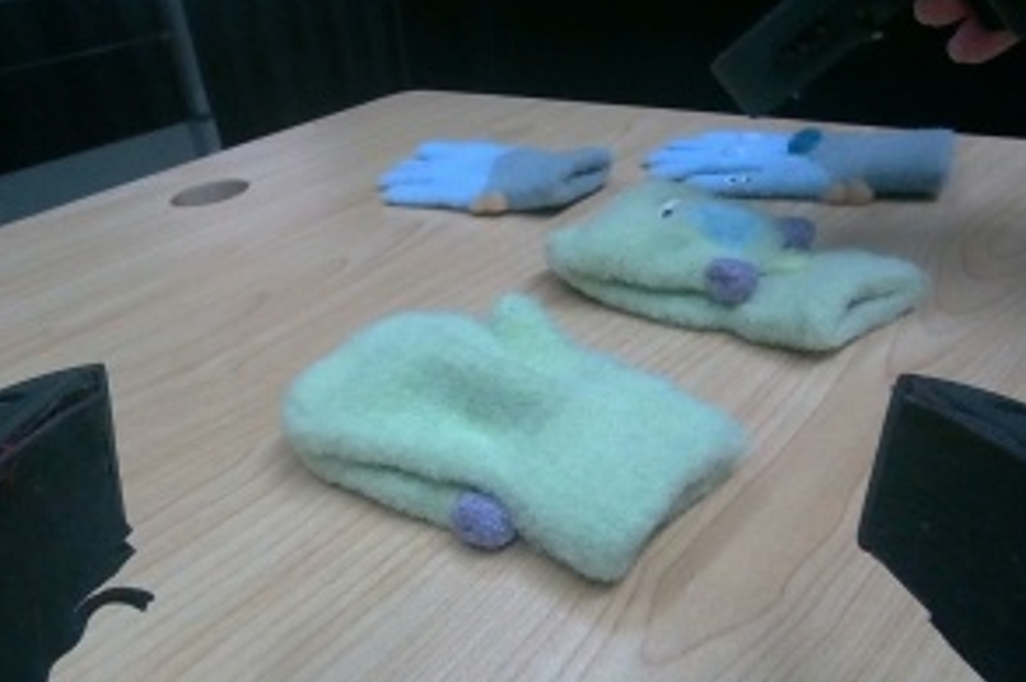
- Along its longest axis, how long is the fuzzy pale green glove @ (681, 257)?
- 11 cm
